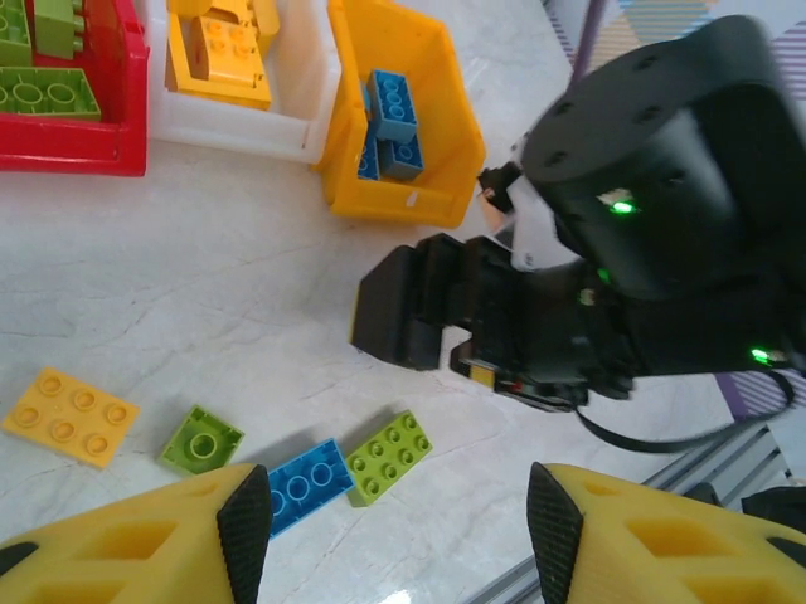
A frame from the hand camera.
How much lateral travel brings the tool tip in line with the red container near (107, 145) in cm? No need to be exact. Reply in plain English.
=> For the red container near (107, 145): 16 cm to the left.
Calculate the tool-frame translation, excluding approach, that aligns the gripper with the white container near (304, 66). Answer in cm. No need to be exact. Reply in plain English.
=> In the tool frame, pointing the fingers straight at the white container near (304, 66) calls for a shift of 7 cm to the left and 7 cm up.
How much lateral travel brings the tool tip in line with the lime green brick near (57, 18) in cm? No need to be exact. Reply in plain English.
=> For the lime green brick near (57, 18): 20 cm to the left.
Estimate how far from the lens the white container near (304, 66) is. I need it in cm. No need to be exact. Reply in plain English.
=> Maybe 36 cm.
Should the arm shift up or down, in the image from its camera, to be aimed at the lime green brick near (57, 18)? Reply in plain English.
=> Nudge it up.
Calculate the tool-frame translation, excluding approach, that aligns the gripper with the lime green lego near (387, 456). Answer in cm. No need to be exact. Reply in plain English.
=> The in-plane displacement from the gripper axis to the lime green lego near (387, 456) amounts to 1 cm to the left and 15 cm down.
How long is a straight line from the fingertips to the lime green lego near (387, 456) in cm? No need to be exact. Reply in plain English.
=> Distance is 23 cm.
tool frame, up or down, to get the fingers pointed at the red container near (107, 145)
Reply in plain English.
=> For pointing at the red container near (107, 145), the required vertical shift in the gripper's frame is up.
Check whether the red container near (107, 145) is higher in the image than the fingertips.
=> Yes.
